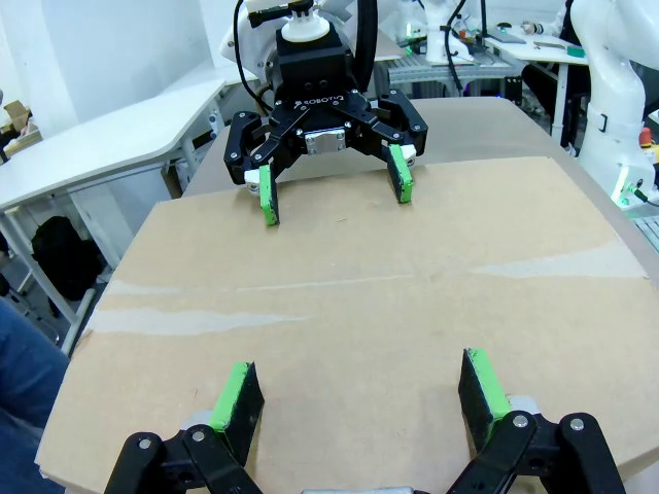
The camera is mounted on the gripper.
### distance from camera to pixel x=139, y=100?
69.0 inches

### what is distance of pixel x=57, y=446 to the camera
5.3 inches

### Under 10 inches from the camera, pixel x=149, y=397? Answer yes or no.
yes

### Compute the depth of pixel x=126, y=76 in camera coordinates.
63.1 inches

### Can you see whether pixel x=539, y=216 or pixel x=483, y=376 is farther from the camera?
pixel x=539, y=216

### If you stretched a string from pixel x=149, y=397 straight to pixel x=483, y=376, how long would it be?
5.5 inches

